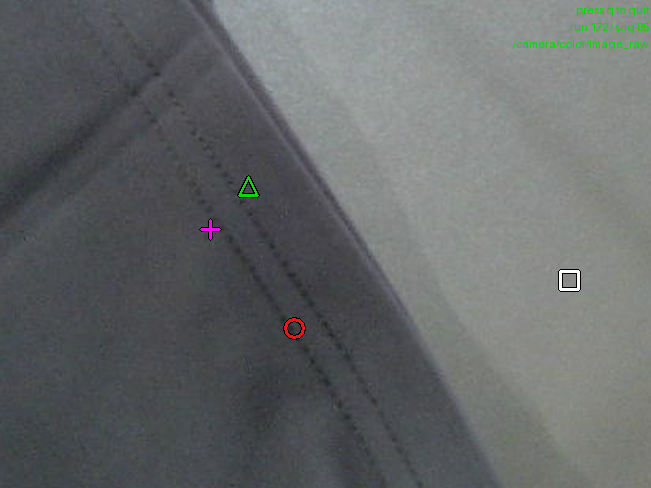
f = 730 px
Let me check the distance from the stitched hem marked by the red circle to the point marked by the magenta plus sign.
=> 1.0in
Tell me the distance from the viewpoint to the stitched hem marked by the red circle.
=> 5.7in
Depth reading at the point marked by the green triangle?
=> 5.9in
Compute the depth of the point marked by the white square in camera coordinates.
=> 6.0in
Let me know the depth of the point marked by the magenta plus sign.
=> 5.8in
